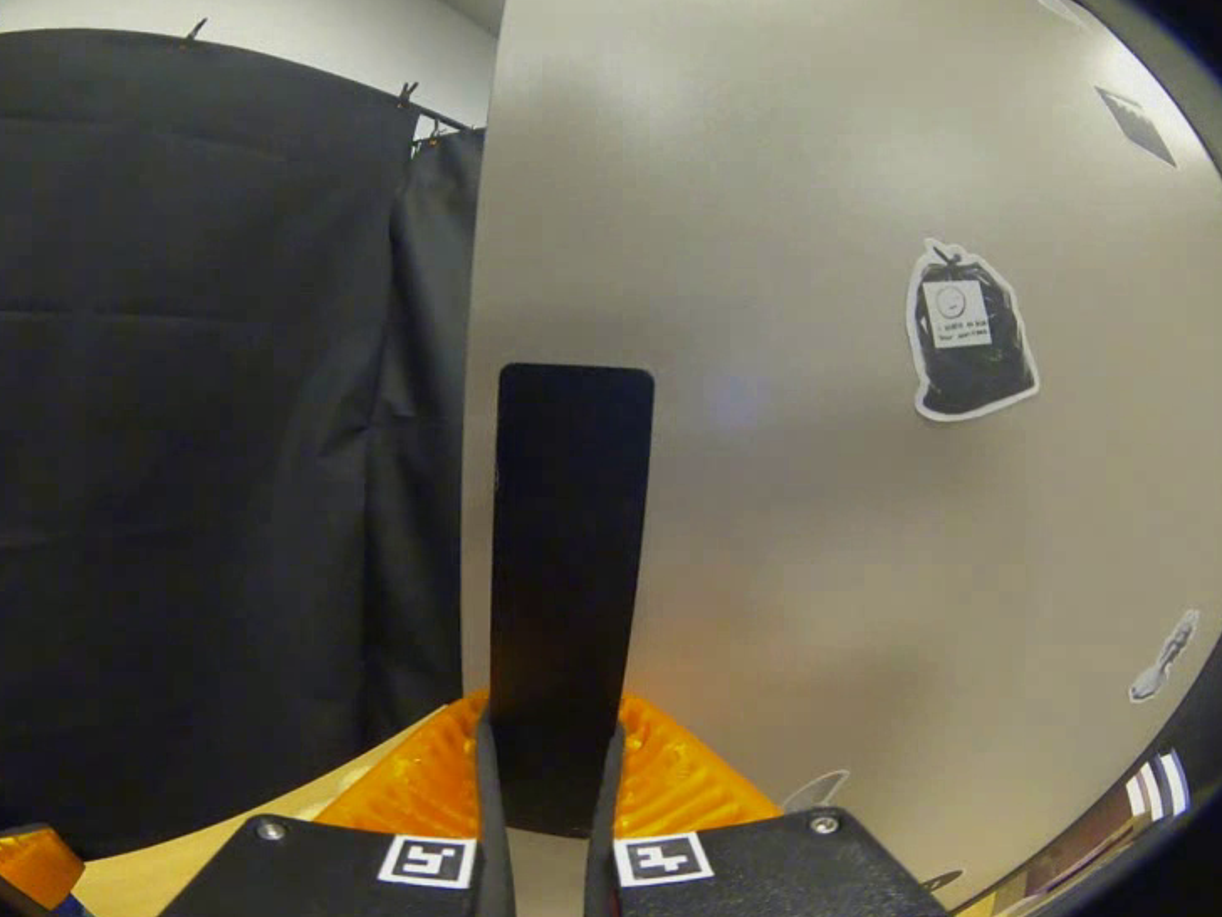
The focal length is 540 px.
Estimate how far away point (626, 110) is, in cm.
15.2
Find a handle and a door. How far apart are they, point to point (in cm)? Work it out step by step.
Handle: at (568, 509), depth ≈ 11.9 cm
Door: at (811, 257), depth ≈ 14.3 cm
Gap in the image plane ≈ 11.5 cm
Depth gap = 14.3 − 11.9 = 2.4 cm
Distance = √(gap in the image plane² + depth gap²) = √(11.5² + 2.4²) = 11.7 cm
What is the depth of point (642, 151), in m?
0.15
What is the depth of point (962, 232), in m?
0.12
